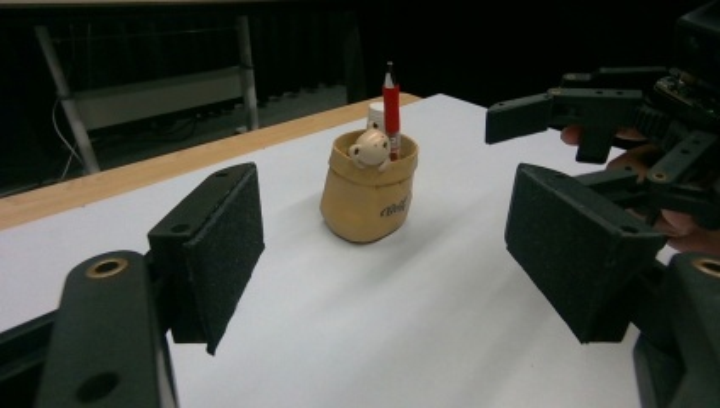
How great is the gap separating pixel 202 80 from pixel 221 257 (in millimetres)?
1892

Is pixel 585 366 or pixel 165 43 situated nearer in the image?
pixel 585 366

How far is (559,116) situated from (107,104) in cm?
175.2

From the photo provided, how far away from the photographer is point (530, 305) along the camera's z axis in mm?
277

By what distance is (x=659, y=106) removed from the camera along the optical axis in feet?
0.660

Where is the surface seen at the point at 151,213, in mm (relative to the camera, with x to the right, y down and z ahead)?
(-195, 9, 346)

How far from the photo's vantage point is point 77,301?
0.062 m

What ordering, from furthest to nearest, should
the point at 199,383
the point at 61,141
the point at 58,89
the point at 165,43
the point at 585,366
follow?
the point at 165,43 > the point at 61,141 > the point at 58,89 > the point at 585,366 > the point at 199,383

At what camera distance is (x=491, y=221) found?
1.200 feet

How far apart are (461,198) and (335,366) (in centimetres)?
24.1

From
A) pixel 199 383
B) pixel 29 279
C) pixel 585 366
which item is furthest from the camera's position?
pixel 29 279

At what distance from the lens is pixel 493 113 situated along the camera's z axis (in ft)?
0.735

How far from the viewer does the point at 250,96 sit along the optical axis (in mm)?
1868

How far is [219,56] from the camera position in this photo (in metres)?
2.115

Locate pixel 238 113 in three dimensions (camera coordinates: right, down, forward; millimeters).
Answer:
(-776, -587, 2383)

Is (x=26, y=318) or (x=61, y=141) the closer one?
(x=26, y=318)

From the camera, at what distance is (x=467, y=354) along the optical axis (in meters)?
0.239

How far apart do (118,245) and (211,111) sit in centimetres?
221.1

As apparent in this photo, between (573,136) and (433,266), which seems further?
(433,266)

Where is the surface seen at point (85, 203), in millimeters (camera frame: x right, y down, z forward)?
(-284, -1, 380)

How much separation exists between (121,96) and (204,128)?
0.648m

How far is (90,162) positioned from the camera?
58.08 inches
